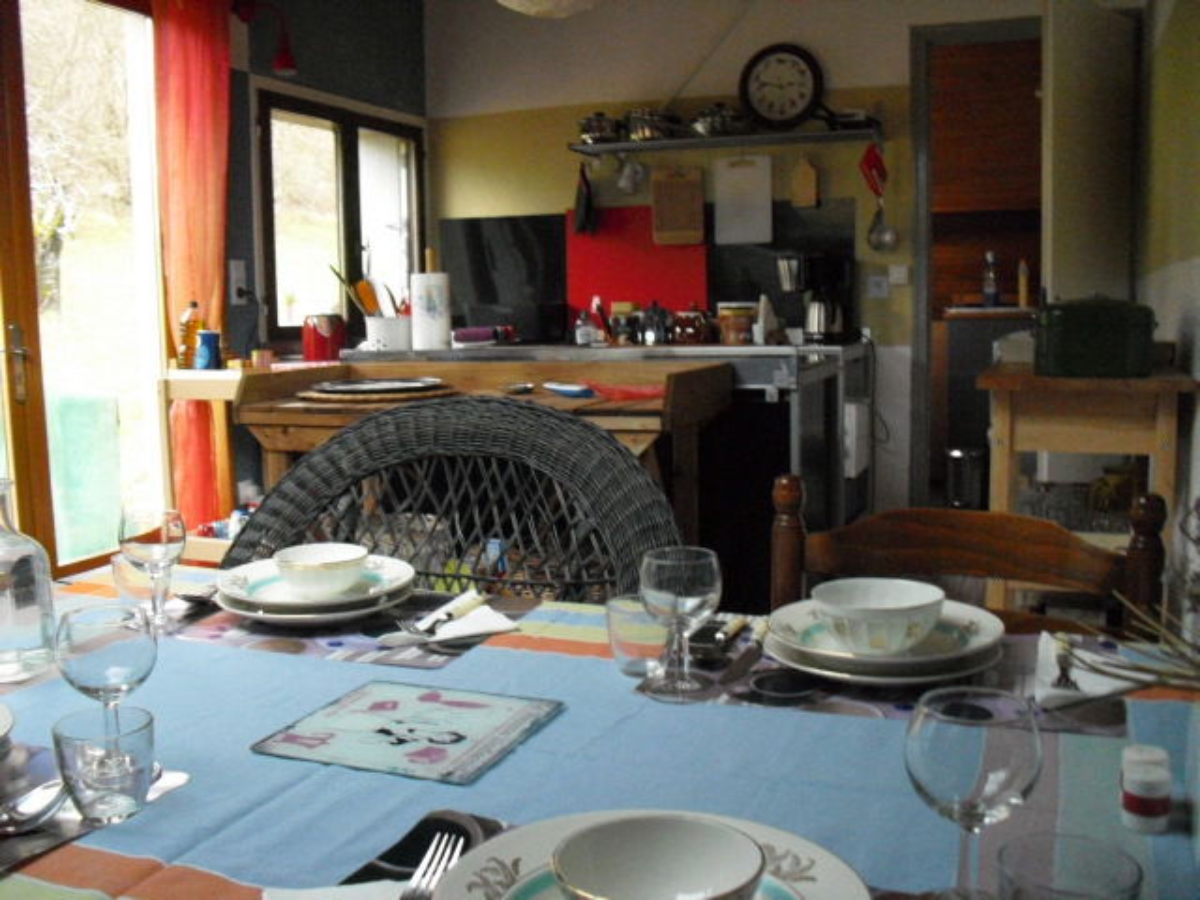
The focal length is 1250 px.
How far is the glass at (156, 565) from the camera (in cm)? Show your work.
Opposite edges: (161, 511), (161, 630)
Actual size ≈ 14.1 cm
Apparent size = 630 - 511 = 119 px
Depth = focal length · actual size / apparent size = 1250 · 14.1 / 119 = 148.1 cm
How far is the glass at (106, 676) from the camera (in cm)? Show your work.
Opposite edges: (108, 602), (109, 739)
Actual size ≈ 10.9 cm
Apparent size = √((109 - 108)² + (739 - 602)²) = 137 px
Depth = focal length · actual size / apparent size = 1250 · 10.9 / 137 = 99.5 cm
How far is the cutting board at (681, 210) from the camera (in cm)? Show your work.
Opposite edges: (678, 167), (678, 245)
Actual size ≈ 30.3 cm
Apparent size = 245 - 167 = 78 px
Depth = focal length · actual size / apparent size = 1250 · 30.3 / 78 = 485.6 cm
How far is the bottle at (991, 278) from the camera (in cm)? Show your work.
Opposite edges: (987, 250), (991, 306)
Actual size ≈ 30.1 cm
Apparent size = √((991 - 987)² + (306 - 250)²) = 56 px
Depth = focal length · actual size / apparent size = 1250 · 30.1 / 56 = 671.9 cm
